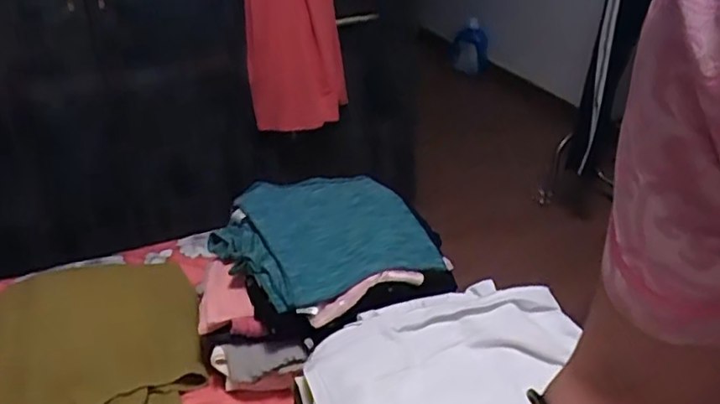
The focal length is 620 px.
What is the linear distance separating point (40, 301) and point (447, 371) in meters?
0.535

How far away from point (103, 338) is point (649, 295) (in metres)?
0.741

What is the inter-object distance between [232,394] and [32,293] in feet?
0.961

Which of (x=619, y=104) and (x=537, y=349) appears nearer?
(x=537, y=349)

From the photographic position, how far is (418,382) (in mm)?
648

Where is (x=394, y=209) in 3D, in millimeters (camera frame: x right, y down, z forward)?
(49, 10, 862)

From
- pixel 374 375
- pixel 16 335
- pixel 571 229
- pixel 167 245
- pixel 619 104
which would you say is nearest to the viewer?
pixel 374 375

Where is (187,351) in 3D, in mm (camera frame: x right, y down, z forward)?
(-253, 220, 904)

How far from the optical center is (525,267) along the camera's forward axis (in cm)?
178.0

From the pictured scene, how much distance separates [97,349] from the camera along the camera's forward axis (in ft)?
2.753

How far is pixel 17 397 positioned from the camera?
77.2 centimetres

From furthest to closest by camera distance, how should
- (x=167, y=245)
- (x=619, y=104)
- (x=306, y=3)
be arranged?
(x=619, y=104)
(x=306, y=3)
(x=167, y=245)

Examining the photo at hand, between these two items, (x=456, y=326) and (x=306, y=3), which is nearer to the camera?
(x=456, y=326)

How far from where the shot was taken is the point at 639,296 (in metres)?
0.334

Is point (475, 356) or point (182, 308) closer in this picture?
point (475, 356)

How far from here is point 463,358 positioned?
67.6 centimetres

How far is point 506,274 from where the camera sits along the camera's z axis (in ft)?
5.746

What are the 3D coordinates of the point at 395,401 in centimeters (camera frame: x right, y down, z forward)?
(3.6, 20.3, 62.8)

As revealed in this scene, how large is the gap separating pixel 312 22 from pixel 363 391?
0.866 m

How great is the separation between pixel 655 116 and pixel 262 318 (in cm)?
53.9

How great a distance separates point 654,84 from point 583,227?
168.0 cm

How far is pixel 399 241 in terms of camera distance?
31.80 inches

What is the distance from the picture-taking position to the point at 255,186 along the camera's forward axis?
875 mm
